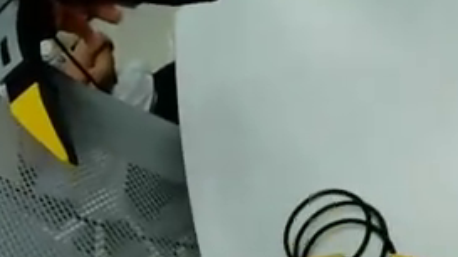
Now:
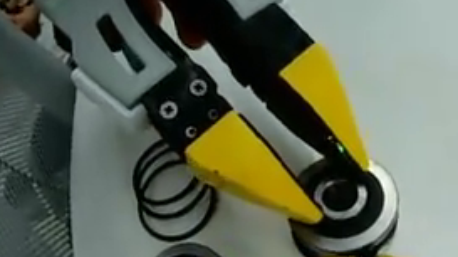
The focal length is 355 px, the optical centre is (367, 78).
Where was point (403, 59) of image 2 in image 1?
out of view
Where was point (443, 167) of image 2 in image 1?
out of view
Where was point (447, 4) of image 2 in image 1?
out of view
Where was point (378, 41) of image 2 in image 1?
out of view
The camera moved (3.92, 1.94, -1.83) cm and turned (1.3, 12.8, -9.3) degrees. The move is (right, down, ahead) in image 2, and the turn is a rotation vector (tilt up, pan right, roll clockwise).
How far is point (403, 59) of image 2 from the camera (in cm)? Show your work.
In image 1: out of view, so can't triangulate
Depth by eye: about 20.8 cm
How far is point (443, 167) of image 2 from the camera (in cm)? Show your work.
In image 1: out of view, so can't triangulate
Depth by eye: about 15.4 cm
